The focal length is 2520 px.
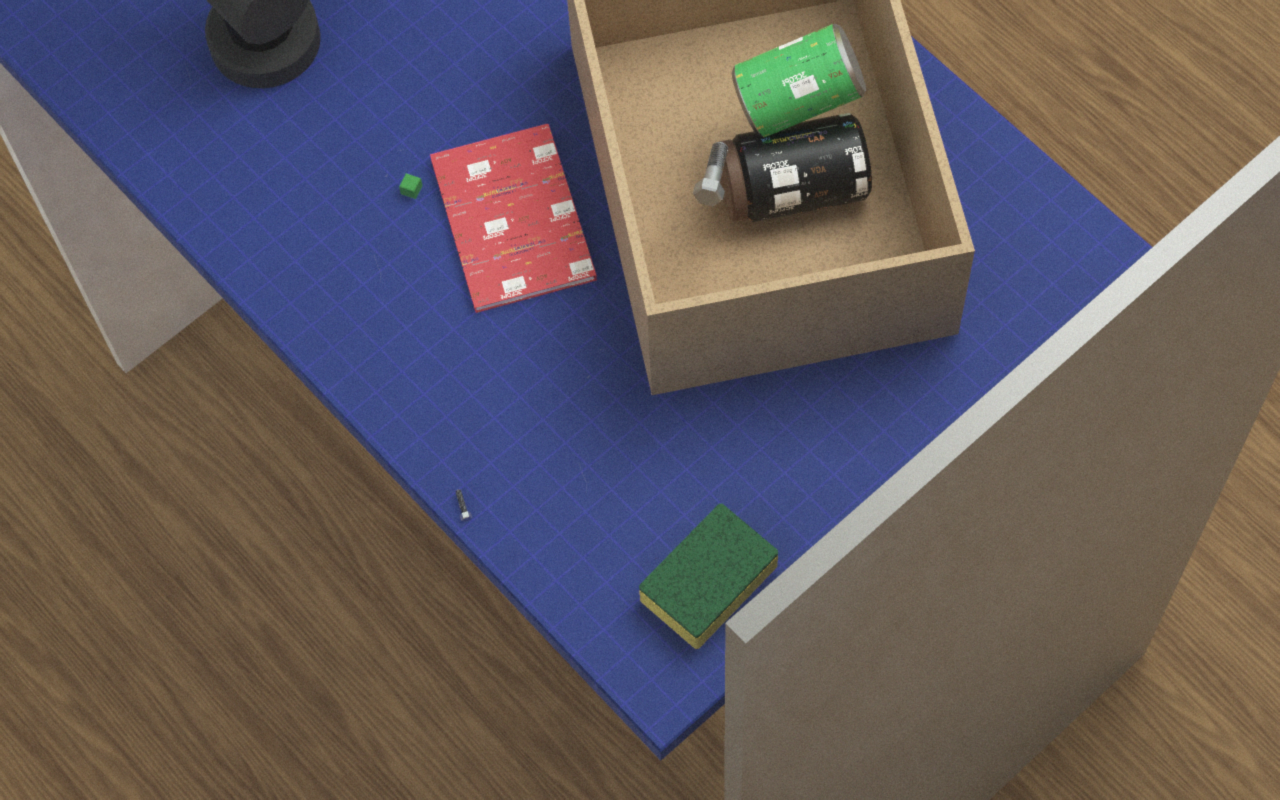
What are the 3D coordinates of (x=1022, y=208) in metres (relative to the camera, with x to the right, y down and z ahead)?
(0.375, -0.188, 2.467)

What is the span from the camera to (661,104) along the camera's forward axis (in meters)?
2.52

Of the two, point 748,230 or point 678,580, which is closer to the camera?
point 678,580

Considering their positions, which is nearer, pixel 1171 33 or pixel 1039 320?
pixel 1039 320

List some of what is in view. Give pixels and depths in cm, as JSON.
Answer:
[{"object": "sponge", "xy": [708, 575], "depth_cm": 227.8}, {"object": "book", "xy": [513, 218], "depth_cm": 246.6}]

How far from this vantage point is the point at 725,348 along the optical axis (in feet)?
7.66

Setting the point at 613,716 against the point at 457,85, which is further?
the point at 613,716

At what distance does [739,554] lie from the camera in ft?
7.50

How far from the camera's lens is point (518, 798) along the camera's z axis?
3.15m

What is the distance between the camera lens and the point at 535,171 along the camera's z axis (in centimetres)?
248.7

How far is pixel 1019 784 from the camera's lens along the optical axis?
313.7cm

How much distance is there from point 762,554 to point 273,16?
0.72 metres

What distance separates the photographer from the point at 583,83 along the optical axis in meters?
2.49

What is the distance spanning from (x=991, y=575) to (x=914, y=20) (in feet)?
5.34

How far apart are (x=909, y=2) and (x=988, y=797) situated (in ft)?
3.87

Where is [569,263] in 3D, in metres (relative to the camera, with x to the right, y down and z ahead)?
(-0.068, -0.132, 2.443)

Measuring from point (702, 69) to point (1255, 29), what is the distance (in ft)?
4.39

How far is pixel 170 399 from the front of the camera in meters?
3.39
